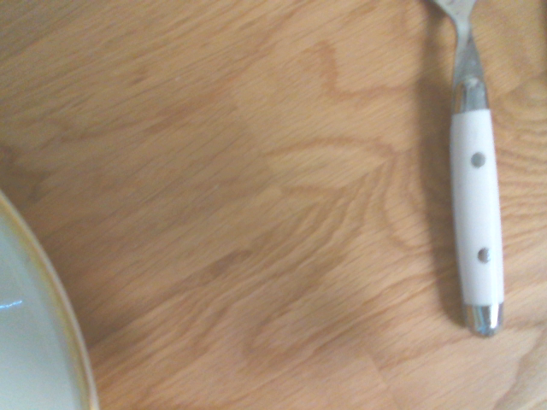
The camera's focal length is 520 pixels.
Operator: Work out how far the point at (506, 382) is from the camera's viewpoint. In cm, please. Format: JSON
Robot: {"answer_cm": 19.0}
Operator: What's the range from the camera to the point at (134, 157) in cm? Format: JSON
Robot: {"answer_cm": 18.4}
Operator: Please tell me the depth of the point at (532, 22) as seen from the camera. In cm, please. Format: JSON
Robot: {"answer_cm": 19.4}
Operator: Camera distance of the point at (229, 282) in cm? Format: JSON
Robot: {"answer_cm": 18.6}
Operator: What distance is the point at (388, 166) from the camera at in cm? Format: JSON
Robot: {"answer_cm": 18.8}
Operator: How much distance separates the camera from the point at (113, 43) in cm? Format: JSON
Robot: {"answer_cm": 18.5}
Operator: Depth to the point at (379, 364), please. In cm, please. Format: JSON
Robot: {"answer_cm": 18.7}
